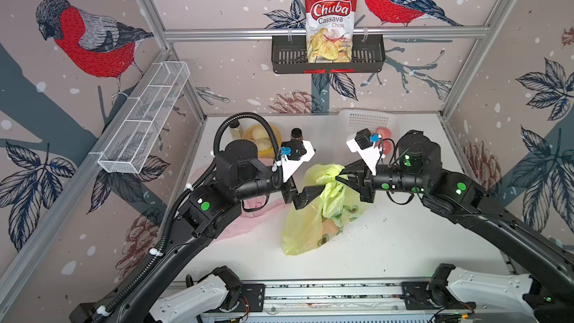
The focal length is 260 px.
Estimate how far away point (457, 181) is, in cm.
47.1
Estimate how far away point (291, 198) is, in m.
0.536
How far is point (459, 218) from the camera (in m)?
0.452
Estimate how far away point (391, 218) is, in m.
0.905
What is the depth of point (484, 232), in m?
0.441
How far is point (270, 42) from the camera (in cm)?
90.8
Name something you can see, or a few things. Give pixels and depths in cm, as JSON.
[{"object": "horizontal aluminium rail", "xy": [423, 31], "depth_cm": 96.4}, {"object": "black wire shelf basket", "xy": [289, 54], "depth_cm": 95.8}, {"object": "white wire mesh basket", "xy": [144, 116], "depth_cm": 80.1}, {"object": "Chuba cassava chips bag", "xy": [329, 36], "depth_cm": 87.1}]
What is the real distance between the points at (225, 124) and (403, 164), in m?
0.331
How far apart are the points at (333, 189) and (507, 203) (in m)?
0.723
